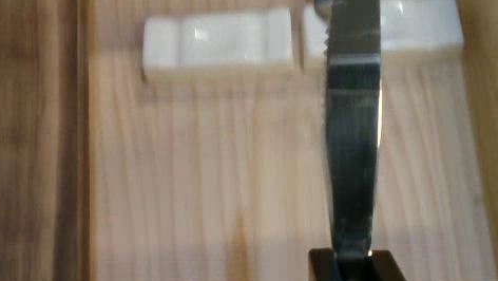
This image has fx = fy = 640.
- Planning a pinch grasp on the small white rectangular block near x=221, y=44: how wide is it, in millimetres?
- ~45 millimetres.
